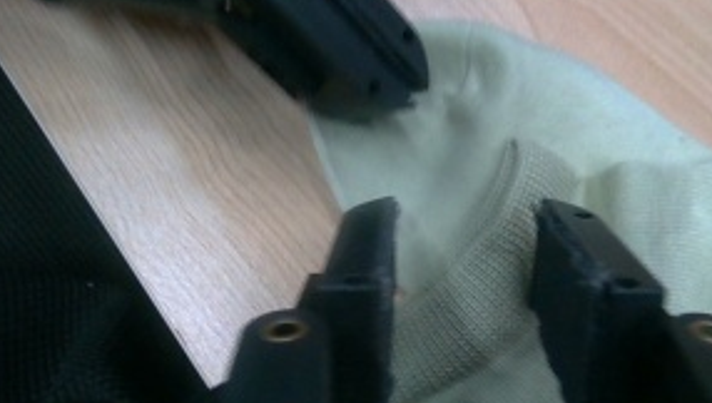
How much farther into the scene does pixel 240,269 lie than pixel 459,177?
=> It's 0.8 in farther away.
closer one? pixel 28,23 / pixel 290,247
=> Pixel 290,247 is closest.
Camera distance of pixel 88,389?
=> 4.6 in.
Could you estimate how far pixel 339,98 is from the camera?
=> Close to 4.8 in.
